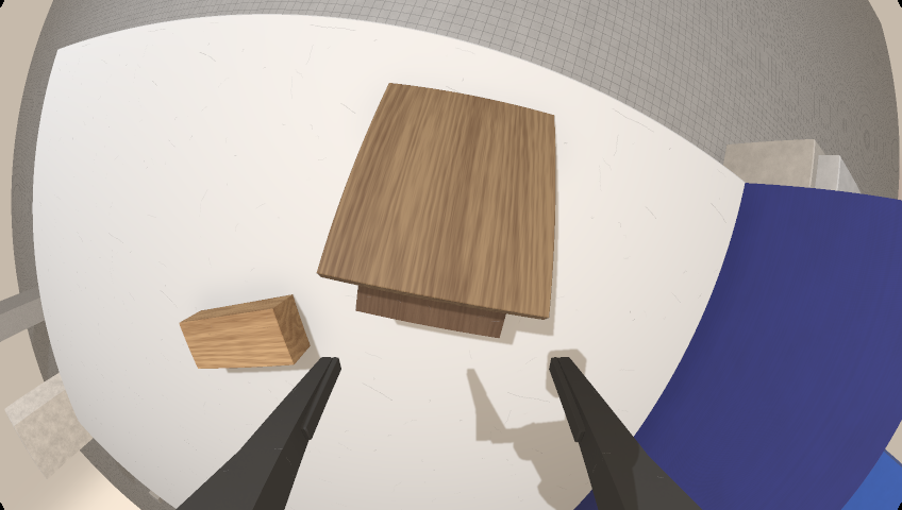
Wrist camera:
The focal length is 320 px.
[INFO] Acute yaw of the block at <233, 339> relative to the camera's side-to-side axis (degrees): 11
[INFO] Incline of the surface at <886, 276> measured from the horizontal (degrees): 90
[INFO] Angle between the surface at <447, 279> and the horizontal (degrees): 32
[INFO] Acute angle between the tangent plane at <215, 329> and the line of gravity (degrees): 90
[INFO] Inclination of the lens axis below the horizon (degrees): 78
